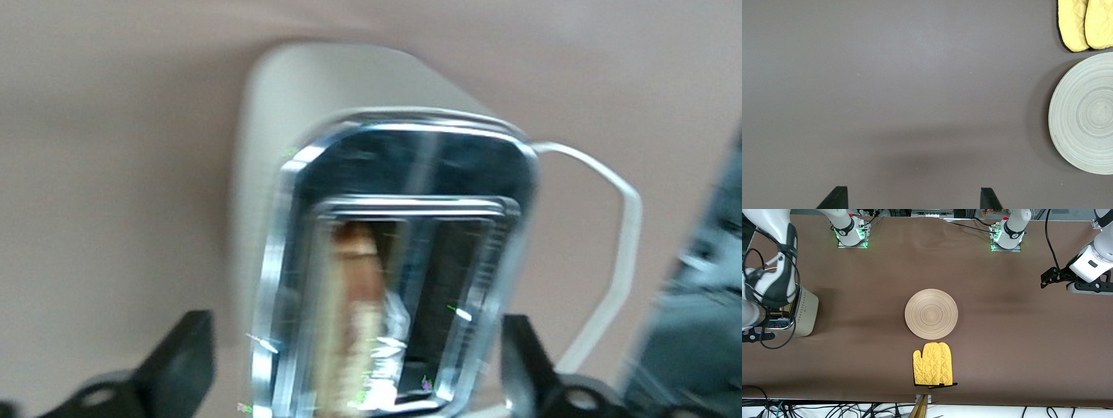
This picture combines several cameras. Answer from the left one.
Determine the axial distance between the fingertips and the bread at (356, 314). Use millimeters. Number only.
86

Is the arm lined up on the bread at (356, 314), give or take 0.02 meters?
No

